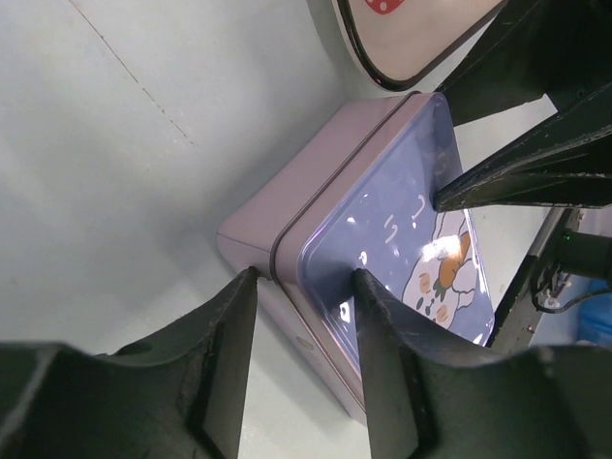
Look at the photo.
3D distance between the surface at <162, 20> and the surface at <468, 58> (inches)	5.3
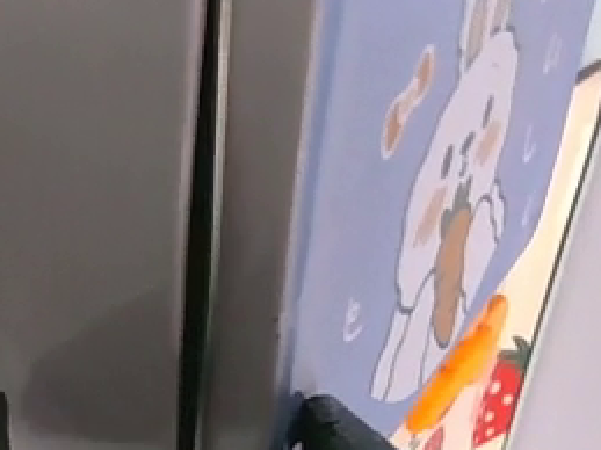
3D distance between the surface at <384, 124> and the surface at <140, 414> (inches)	2.2
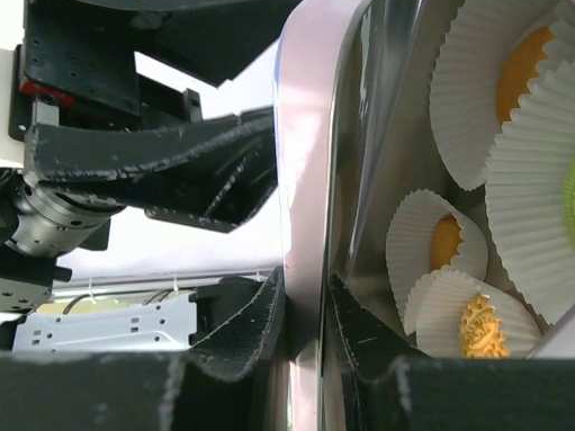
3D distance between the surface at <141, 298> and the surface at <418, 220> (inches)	28.4
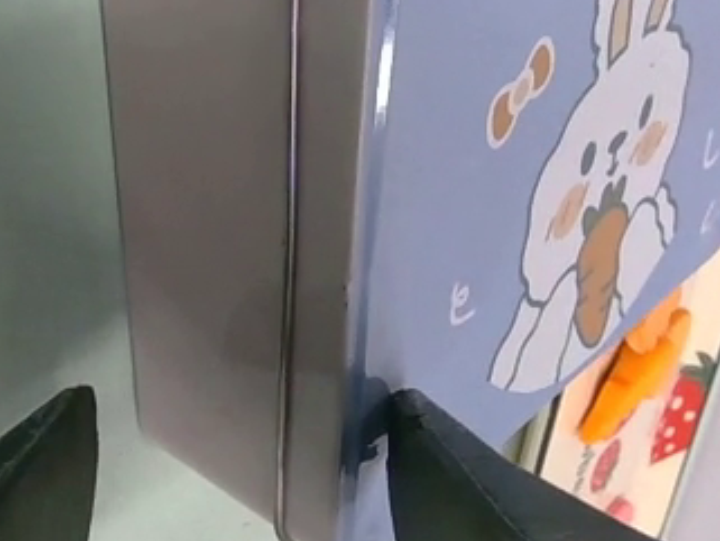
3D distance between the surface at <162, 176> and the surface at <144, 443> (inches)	2.6
